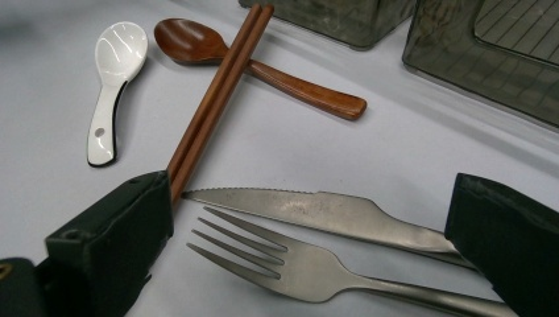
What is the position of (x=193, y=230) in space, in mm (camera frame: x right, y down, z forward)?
(-41, 34, 135)

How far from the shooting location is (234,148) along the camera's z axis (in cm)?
16.6

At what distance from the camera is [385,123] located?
6.45 inches

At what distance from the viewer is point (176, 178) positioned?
0.145 meters

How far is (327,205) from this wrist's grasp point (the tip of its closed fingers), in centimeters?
3.1

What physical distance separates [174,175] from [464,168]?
145mm

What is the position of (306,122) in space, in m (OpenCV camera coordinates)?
(0.016, -0.022, 0.171)

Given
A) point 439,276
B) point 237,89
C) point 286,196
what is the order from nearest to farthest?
1. point 439,276
2. point 286,196
3. point 237,89

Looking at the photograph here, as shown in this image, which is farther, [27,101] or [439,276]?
[27,101]

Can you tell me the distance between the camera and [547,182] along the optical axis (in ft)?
0.429

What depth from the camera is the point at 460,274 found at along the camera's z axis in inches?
4.37

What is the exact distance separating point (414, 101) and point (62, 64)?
11.40 inches

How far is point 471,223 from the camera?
0.074 meters

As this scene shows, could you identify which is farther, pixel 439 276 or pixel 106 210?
pixel 439 276

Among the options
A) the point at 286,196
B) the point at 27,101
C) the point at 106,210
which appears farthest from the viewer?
the point at 27,101

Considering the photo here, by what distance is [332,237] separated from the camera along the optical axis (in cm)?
12.6

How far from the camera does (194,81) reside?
211 millimetres

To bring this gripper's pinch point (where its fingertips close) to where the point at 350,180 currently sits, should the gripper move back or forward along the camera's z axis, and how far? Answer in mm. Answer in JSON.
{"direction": "forward", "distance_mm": 31}

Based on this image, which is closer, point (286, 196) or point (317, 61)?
point (286, 196)

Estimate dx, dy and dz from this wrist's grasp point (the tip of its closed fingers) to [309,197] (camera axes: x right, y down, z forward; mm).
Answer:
(6, 12, 27)

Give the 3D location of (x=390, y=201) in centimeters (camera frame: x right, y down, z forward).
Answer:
(5.2, 2.0, 13.4)

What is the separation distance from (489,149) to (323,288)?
110mm

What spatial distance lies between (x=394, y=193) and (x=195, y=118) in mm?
114

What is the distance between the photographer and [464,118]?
0.160 metres

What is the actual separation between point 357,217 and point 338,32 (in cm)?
14.6

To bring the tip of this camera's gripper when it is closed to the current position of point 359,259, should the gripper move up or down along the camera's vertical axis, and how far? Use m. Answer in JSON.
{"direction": "down", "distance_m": 0.036}

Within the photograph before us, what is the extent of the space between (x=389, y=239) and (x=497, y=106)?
4.25 inches
